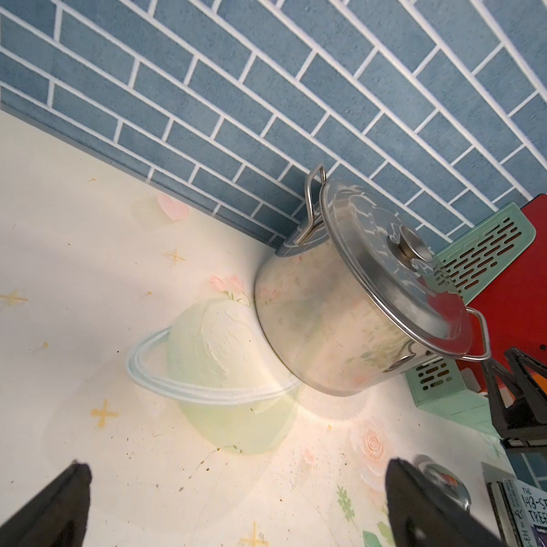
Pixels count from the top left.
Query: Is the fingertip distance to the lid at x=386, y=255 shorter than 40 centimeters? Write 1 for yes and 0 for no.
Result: 1
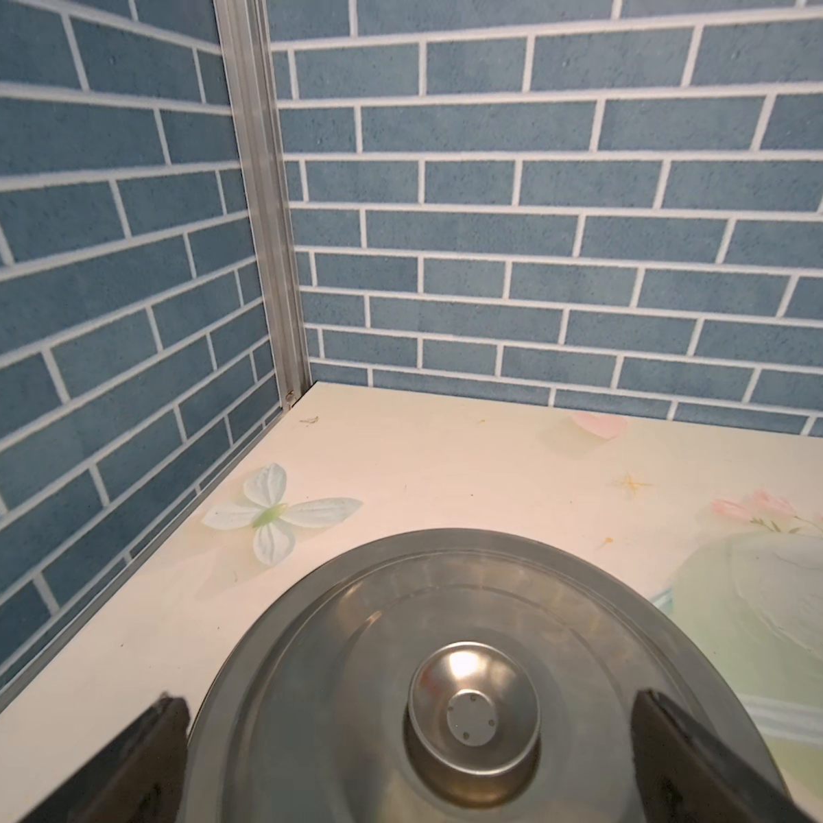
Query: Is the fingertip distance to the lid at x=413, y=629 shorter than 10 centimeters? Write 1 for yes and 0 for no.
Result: 0
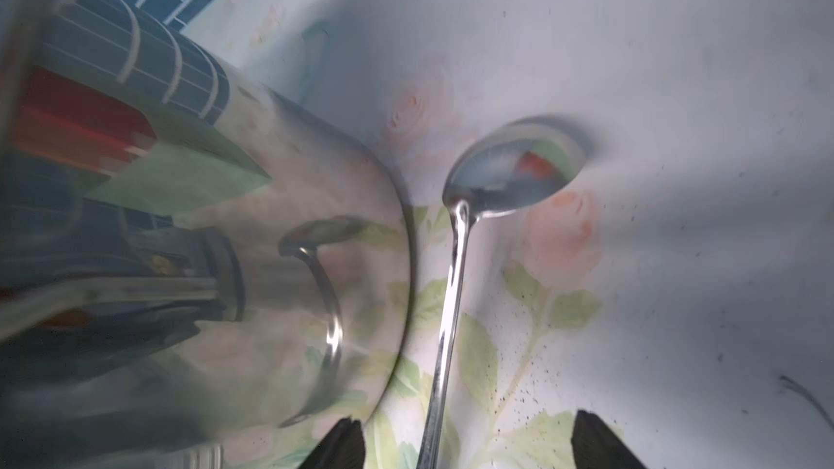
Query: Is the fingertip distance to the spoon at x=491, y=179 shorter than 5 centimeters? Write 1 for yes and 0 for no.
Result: 0
